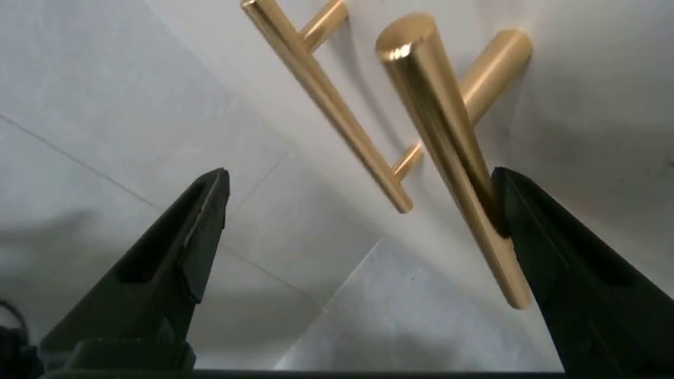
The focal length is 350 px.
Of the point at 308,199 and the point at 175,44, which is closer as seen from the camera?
the point at 175,44

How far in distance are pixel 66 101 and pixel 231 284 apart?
1.405ft

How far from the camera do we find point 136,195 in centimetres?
49.0

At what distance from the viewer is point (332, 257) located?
809mm

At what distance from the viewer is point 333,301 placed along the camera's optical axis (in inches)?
34.42

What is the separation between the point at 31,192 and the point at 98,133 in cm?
12.1

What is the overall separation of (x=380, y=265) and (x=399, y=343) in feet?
0.604

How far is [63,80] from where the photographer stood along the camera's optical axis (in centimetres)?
38.5

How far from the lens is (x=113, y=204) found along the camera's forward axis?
1.599 feet

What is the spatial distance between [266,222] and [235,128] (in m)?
0.224

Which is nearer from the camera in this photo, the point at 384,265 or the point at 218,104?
the point at 218,104

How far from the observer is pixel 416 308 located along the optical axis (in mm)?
749

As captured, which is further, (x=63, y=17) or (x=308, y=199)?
(x=308, y=199)

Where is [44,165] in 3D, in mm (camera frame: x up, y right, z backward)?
(29, -351, -415)

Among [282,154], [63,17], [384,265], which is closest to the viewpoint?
[63,17]

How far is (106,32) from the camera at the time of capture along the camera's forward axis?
1.259ft

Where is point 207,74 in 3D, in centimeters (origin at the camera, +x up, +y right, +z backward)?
(15.2, -16.7, -45.4)

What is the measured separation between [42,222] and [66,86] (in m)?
0.200

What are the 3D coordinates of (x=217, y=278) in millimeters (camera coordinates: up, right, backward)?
(-173, -228, -670)

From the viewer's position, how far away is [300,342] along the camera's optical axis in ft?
2.858

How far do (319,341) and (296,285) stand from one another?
17.1 centimetres

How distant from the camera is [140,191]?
0.485 meters

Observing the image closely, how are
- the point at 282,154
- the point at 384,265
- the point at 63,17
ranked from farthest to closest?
the point at 384,265 > the point at 282,154 > the point at 63,17
